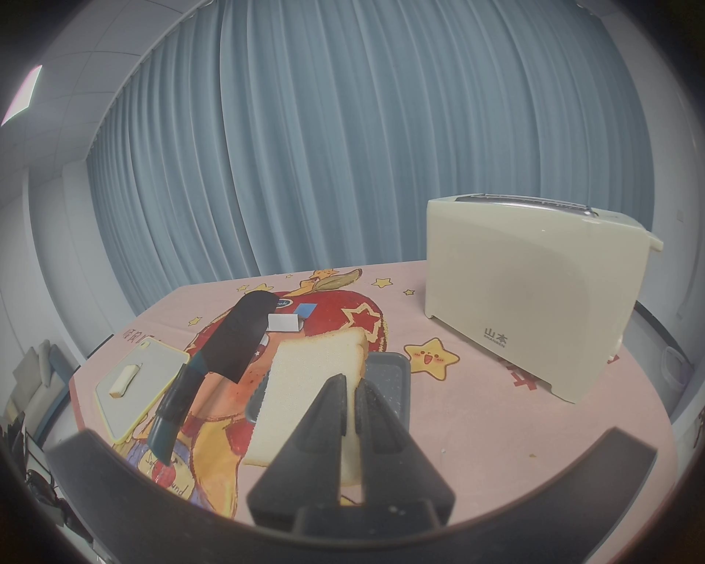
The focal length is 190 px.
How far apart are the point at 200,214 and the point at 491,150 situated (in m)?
1.725

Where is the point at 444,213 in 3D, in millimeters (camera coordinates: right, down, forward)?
(99, -73, 184)

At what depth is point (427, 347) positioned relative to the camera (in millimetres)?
216

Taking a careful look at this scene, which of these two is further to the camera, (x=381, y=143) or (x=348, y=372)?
(x=381, y=143)

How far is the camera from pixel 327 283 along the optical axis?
16.88 inches

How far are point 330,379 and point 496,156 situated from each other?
3.668 ft

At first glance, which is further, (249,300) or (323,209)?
(323,209)

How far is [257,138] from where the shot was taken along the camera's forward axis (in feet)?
2.574

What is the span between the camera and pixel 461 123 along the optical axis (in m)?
0.643

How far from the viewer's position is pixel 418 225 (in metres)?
0.900

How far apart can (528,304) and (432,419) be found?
0.426 ft

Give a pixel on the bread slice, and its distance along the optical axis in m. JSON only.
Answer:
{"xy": [308, 396], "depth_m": 0.088}

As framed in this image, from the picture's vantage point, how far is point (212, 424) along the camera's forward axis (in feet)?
0.495

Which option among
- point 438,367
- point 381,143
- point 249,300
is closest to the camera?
point 438,367

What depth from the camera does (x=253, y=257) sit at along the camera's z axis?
3.640ft

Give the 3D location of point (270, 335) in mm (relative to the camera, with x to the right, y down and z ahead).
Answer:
(-127, 84, 285)

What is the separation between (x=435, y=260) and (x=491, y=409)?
0.551 ft

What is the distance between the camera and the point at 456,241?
18.0cm
